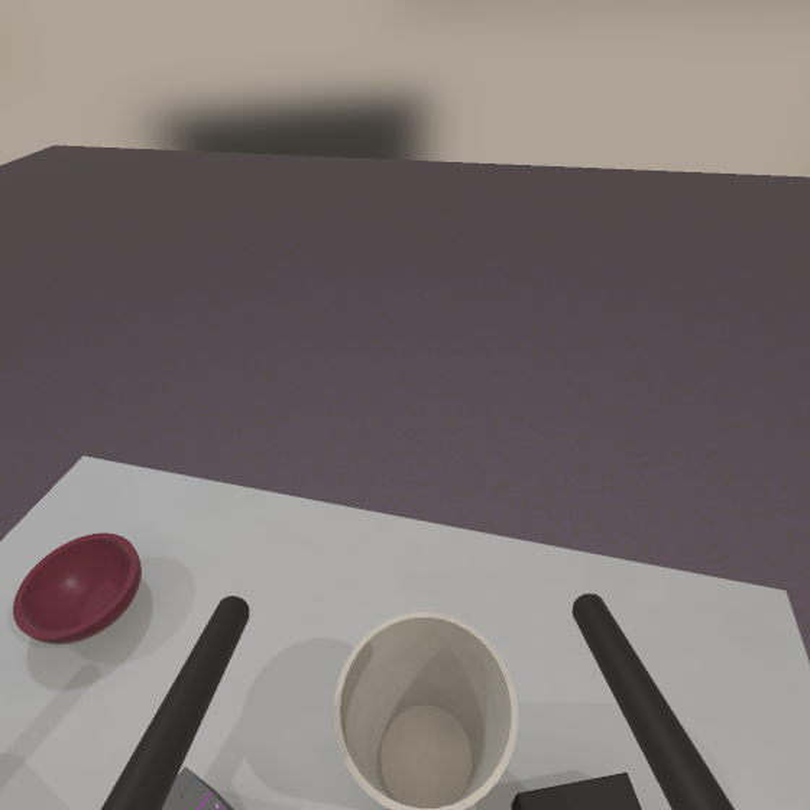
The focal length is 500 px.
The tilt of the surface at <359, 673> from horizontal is 82 degrees.
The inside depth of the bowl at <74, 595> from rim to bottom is 3.0 centimetres.
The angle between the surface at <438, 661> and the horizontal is 82 degrees.
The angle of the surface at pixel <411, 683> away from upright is 8 degrees.
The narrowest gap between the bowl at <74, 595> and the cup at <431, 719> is 18.8 centimetres.
